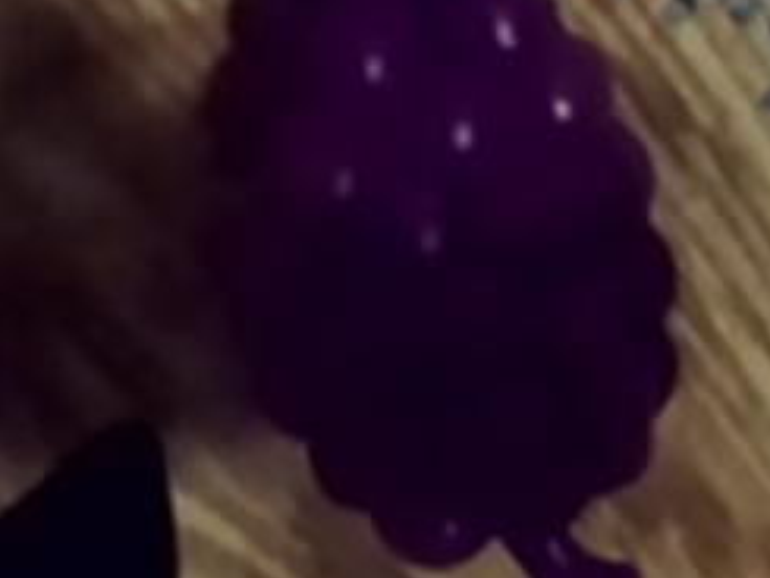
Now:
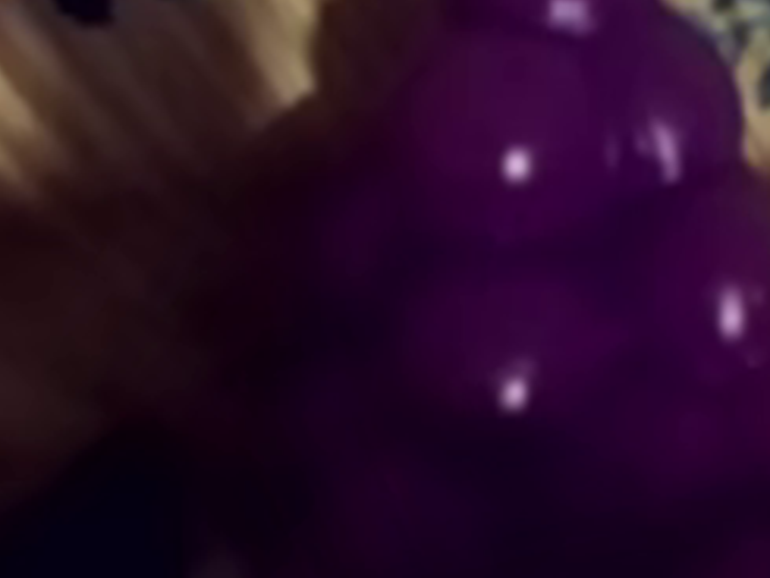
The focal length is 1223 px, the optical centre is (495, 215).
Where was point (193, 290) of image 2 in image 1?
[194, 95]
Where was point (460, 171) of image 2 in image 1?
out of view
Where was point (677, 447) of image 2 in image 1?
[481, 106]
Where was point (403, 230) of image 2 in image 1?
[317, 3]
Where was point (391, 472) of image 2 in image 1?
[314, 137]
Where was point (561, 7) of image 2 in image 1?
out of view
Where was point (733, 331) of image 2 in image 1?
[510, 40]
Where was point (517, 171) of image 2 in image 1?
out of view
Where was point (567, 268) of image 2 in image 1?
[409, 11]
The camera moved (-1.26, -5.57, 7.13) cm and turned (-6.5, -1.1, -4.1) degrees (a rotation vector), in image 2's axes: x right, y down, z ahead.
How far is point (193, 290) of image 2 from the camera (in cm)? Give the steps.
Same point in image 1: (194, 95)
Lens distortion: too large to triangulate
Depth by eye ≈ 13.1 cm
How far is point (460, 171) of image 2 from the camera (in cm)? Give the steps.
Same point in image 1: out of view, so can't triangulate
Depth by eye ≈ 10.3 cm
